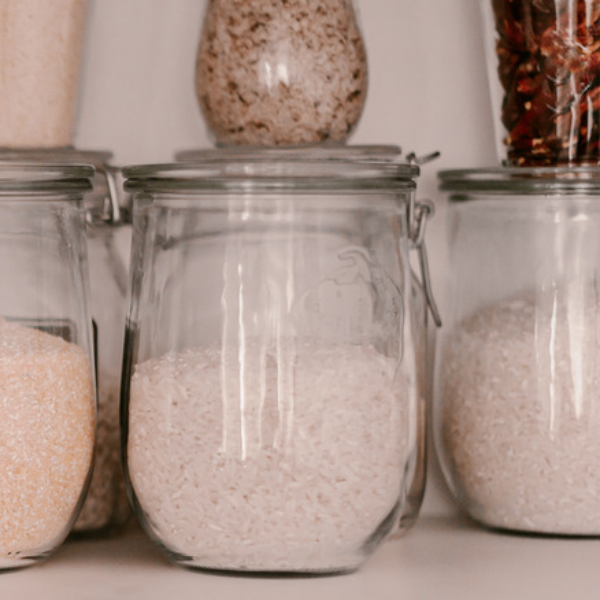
Does the width of the glass jar seen at (271, 359) exceed 50 millimetres?
yes

longest dimension the jar lid seen at (274, 177)
(Unit: mm) Leave out the unit.
107

wondering how long the metal clasp seen at (421, 250) is
(Unit: mm) Leave out the unit.
52

